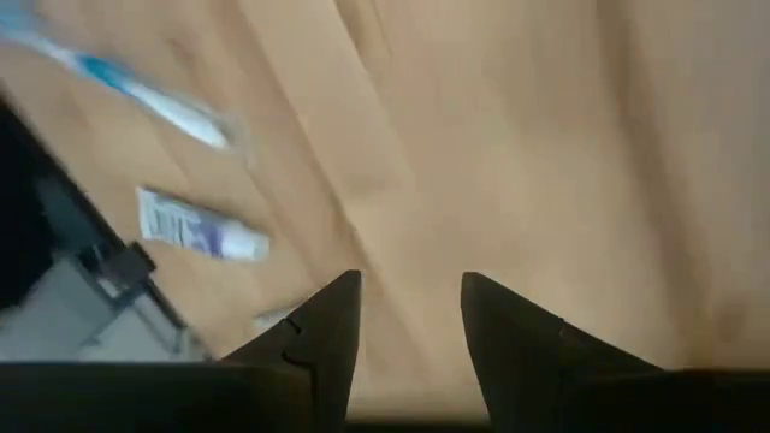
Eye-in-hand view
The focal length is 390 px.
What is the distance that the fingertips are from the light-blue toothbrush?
16.6 cm
